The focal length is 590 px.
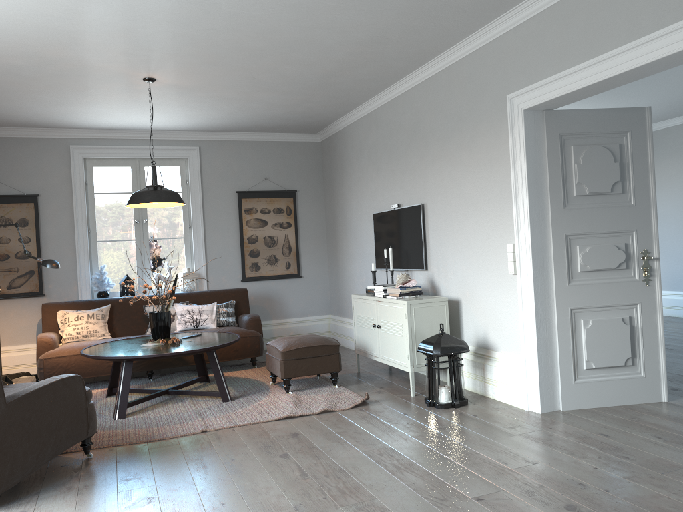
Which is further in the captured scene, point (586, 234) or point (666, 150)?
point (666, 150)

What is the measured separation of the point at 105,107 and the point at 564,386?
15.9 ft

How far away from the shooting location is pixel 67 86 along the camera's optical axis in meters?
5.10

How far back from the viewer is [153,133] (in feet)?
23.0

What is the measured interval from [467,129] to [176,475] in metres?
3.23

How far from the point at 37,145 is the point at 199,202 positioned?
73.8 inches

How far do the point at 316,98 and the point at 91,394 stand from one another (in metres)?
3.62

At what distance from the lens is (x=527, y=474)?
2996mm

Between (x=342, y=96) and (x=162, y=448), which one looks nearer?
(x=162, y=448)

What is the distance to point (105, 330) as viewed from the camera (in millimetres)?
6064

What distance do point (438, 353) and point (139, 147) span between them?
4549 millimetres

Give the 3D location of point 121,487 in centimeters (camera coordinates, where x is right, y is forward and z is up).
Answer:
(-116, 313, -122)

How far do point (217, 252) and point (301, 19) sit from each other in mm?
3912

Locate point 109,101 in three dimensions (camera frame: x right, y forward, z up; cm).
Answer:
(-221, 563, 148)

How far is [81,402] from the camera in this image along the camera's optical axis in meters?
3.49

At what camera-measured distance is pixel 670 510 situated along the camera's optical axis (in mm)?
2512

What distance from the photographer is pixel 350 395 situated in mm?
4775

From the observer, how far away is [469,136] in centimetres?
465

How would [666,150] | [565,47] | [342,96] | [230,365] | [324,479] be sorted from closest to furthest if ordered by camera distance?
[324,479]
[565,47]
[342,96]
[230,365]
[666,150]

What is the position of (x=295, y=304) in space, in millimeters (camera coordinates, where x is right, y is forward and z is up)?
(-596, 7666, -631)

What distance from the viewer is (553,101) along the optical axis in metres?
3.83

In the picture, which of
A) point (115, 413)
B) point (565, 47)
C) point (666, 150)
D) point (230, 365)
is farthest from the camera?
point (666, 150)

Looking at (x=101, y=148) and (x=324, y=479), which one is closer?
(x=324, y=479)
